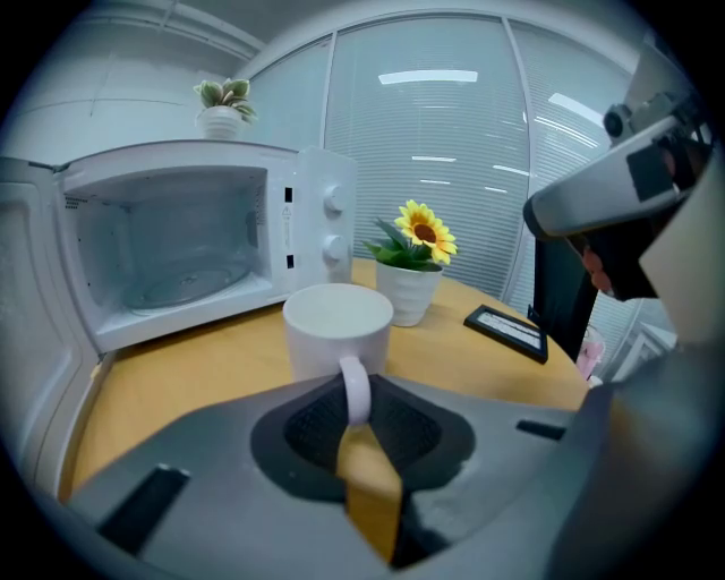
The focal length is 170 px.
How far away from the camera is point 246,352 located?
0.181m

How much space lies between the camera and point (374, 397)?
0.094m

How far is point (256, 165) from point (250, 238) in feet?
0.590

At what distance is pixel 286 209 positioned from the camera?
0.228 metres

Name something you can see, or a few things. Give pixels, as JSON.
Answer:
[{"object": "microwave", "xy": [181, 244]}]

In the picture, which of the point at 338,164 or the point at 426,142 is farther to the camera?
the point at 426,142

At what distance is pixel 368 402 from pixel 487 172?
965mm

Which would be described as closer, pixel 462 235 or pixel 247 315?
pixel 247 315

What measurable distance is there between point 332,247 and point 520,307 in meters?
1.001

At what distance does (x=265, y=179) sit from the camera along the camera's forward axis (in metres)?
0.196

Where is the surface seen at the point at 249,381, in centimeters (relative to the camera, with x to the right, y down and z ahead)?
(-11.6, 9.5, 14.7)

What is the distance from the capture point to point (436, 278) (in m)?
0.228

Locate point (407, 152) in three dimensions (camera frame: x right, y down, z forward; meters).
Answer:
(0.225, -0.676, 0.693)

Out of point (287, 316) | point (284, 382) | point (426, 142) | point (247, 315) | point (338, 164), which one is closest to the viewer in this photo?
point (287, 316)

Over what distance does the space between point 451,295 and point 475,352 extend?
0.717 feet

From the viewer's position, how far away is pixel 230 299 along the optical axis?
21.0 cm

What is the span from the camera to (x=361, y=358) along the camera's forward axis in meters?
0.110

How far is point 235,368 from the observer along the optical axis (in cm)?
15.6
